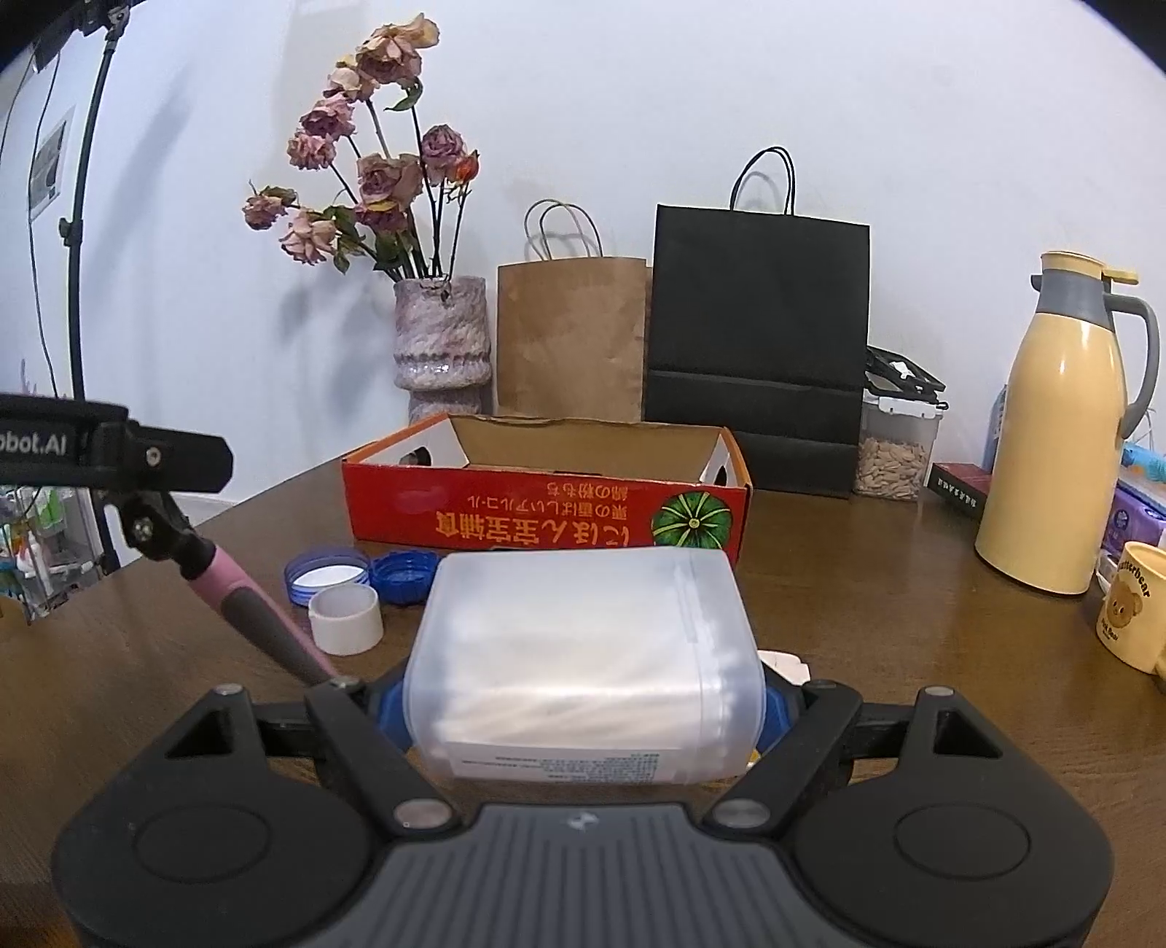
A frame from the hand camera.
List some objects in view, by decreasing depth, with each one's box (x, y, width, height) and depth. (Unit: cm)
brown paper bag: [497, 201, 153, 220]; 64.1 cm
textured flower vase: [394, 276, 98, 147]; 63.1 cm
pink flower: [243, 193, 43, 37]; 55.8 cm
black paper bag: [644, 147, 226, 349]; 54.8 cm
pink flower: [353, 202, 56, 31]; 51.9 cm
pink flower: [280, 209, 58, 56]; 51.7 cm
pink flower: [287, 129, 49, 41]; 50.5 cm
pink flower: [357, 154, 66, 55]; 48.7 cm
pink flower: [420, 124, 45, 60]; 47.0 cm
pink flower: [300, 96, 56, 43]; 41.8 cm
red cardboard box: [342, 414, 409, 149]; 39.8 cm
blue plastic lid: [284, 548, 86, 59]; 37.2 cm
blue plastic lid: [370, 550, 69, 56]; 34.2 cm
white tape roll: [308, 583, 75, 73]; 27.9 cm

